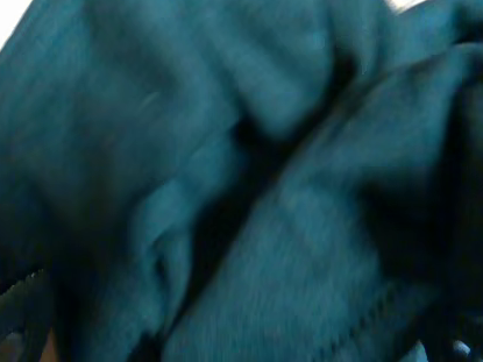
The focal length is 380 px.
Input: Where is the dark fabric near 250,164 relative to my fingertips, in my own frame?
Output: right by 0.2 inches, up by 0.7 inches, forward by 1.4 inches
